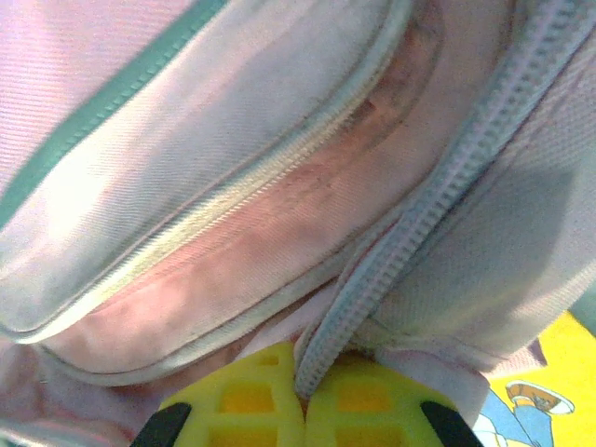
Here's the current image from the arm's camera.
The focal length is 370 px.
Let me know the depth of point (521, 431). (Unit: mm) Roughly 151 mm.
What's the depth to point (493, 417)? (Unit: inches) Close to 6.1 in.
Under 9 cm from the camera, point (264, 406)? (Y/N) Y.
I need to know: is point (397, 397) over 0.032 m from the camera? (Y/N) Y.
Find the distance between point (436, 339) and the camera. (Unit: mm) Estimated at 82 mm.
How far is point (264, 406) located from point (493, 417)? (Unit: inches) Best guess: 5.3 in.
